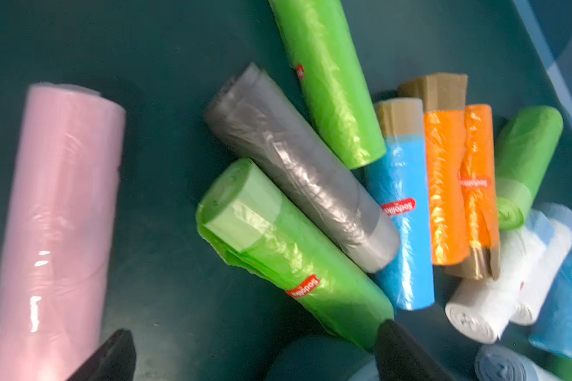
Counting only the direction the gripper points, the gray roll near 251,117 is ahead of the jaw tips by 8 cm.
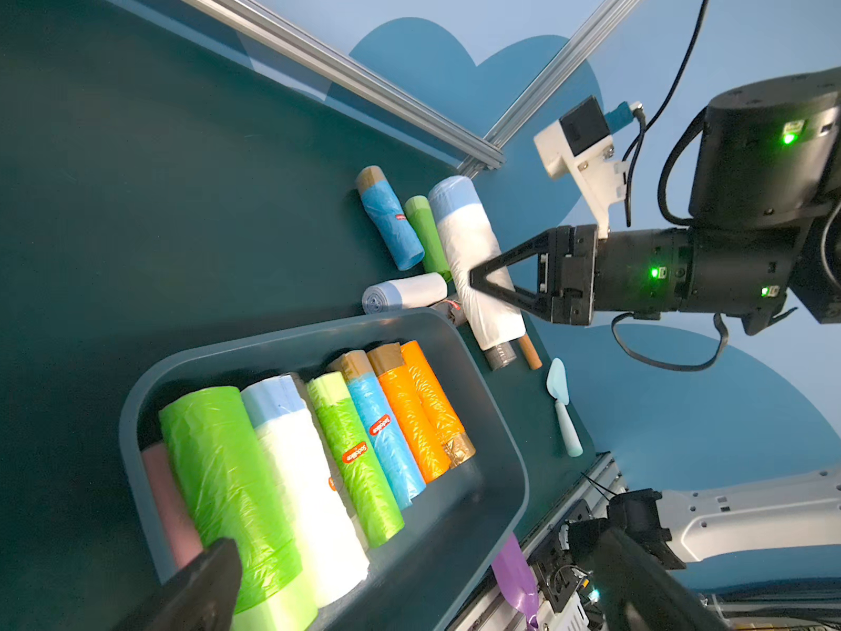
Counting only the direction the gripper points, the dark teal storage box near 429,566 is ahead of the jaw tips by 15 cm.
